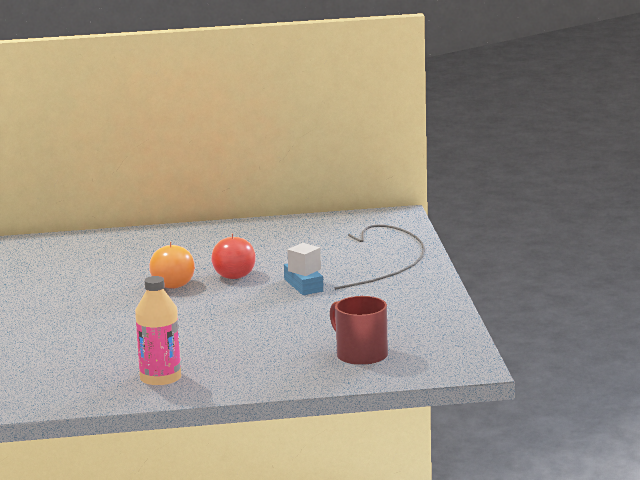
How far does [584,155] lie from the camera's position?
6088mm

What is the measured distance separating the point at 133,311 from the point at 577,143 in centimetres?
298.6

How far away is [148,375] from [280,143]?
0.785m

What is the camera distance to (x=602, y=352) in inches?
186.77

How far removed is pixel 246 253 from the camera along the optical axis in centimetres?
354.0

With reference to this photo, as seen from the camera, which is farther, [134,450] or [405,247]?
[134,450]

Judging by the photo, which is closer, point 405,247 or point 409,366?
point 409,366

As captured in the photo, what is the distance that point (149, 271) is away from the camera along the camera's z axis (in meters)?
3.618

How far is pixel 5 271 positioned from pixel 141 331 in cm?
57.9

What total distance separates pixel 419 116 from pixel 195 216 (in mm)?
459

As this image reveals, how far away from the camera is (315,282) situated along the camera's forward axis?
3.491 metres

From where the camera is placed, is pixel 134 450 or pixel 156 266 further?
pixel 134 450

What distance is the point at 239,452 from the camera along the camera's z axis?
4030 mm

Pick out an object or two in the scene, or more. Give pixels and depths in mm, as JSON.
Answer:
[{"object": "bottle", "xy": [157, 335], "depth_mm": 3137}]

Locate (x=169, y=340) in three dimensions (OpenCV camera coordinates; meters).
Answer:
(-0.231, 0.154, 3.147)

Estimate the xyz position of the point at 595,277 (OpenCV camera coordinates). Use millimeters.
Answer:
(695, 95, 5179)

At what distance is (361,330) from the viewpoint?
3193 millimetres

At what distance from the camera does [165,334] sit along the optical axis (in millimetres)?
3140
